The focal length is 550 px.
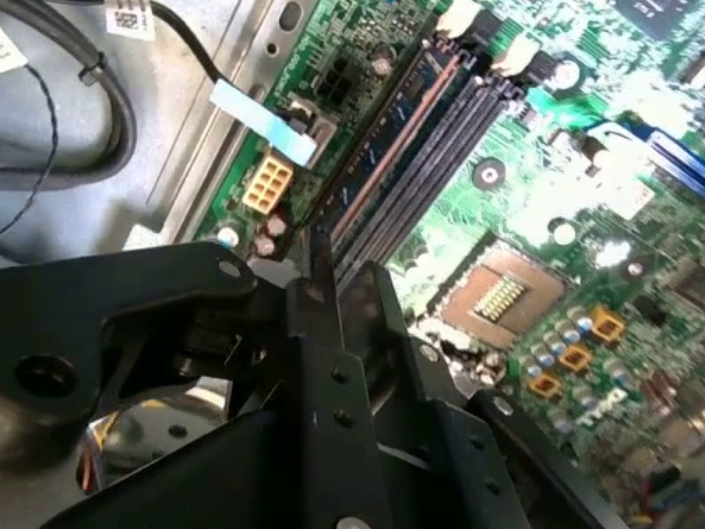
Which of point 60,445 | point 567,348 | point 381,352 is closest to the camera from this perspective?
point 60,445

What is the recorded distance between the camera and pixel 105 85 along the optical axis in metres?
0.179

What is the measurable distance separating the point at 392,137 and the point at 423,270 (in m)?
0.074

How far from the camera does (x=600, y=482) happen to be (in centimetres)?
28.2

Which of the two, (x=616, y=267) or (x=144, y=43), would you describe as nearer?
(x=144, y=43)

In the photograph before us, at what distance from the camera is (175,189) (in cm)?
20.9

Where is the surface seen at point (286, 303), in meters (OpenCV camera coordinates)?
(-0.014, 0.008, 0.114)

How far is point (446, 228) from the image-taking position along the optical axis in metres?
0.210

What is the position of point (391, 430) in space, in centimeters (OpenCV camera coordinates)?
(0.7, 3.2, 10.6)

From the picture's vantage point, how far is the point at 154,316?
8.8 centimetres

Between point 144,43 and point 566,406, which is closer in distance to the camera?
point 144,43

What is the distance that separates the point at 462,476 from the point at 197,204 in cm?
15.8

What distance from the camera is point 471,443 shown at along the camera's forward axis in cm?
9.4

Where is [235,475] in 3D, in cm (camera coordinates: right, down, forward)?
(-1.6, 2.8, 7.1)

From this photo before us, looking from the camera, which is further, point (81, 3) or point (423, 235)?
point (423, 235)

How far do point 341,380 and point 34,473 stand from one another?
0.047 meters

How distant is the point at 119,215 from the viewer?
0.215m

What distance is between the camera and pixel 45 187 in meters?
0.194

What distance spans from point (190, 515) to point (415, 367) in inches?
2.48

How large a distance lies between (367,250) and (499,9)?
0.291ft

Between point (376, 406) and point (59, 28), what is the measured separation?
5.79 inches

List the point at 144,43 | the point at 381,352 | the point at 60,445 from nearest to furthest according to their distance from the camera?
the point at 60,445, the point at 381,352, the point at 144,43

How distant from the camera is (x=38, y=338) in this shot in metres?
0.069
